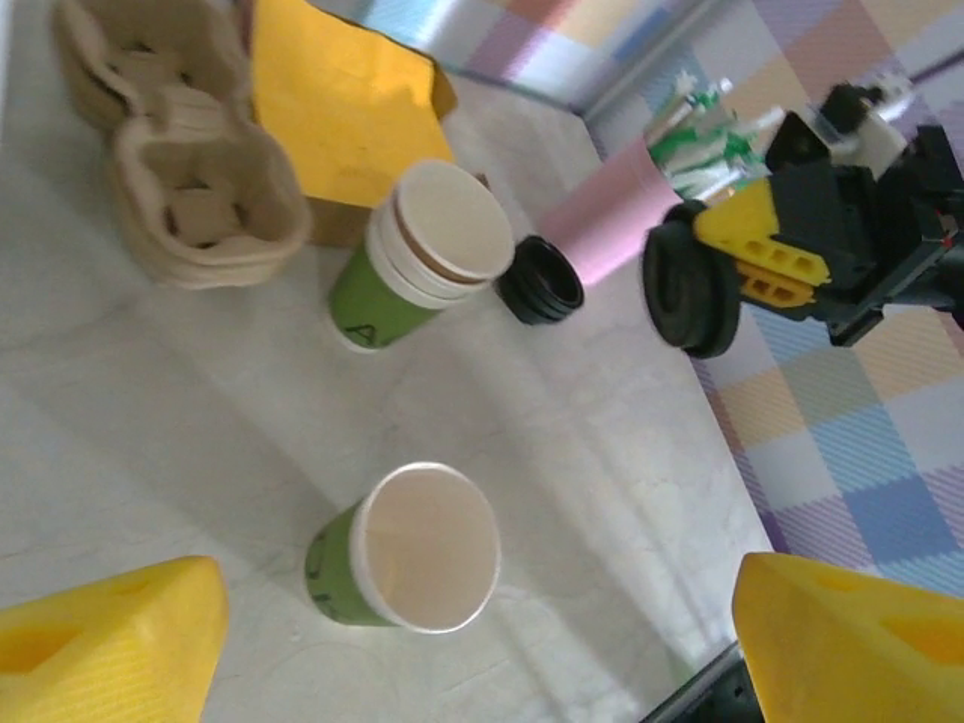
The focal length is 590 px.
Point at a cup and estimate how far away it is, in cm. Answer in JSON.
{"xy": [380, 553], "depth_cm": 39.6}
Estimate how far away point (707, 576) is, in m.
0.617
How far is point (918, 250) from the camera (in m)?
0.252
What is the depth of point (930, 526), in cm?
65.6
